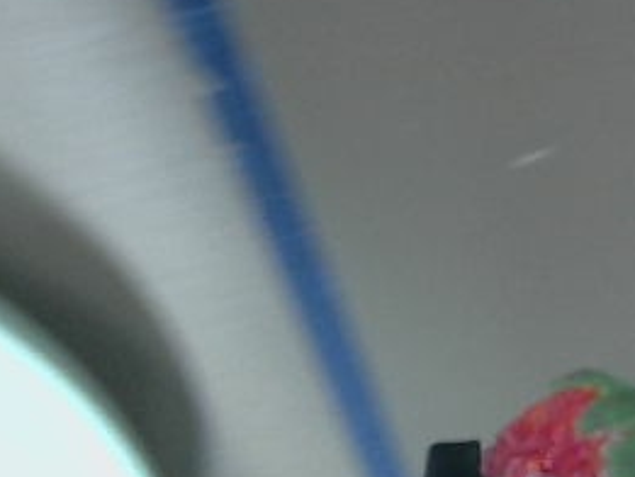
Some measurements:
How far does the camera sit from the spot at pixel x=251, y=137?
=> approx. 21.2 cm
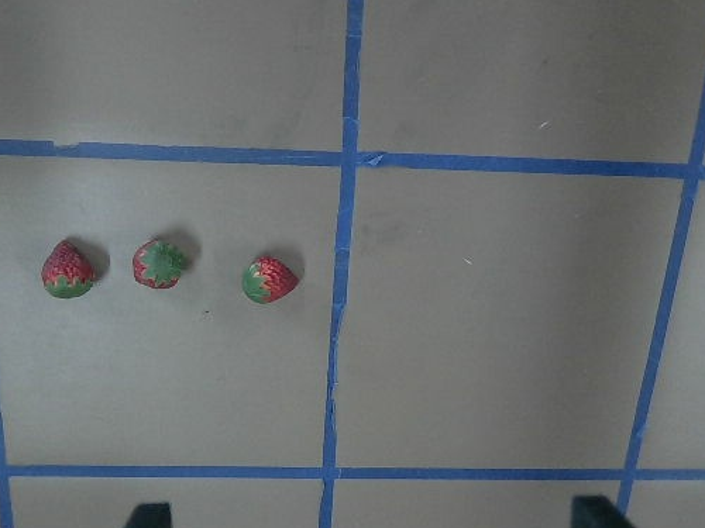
How far does the camera sit from the spot at pixel x=26, y=110?
=> approx. 39.8 cm
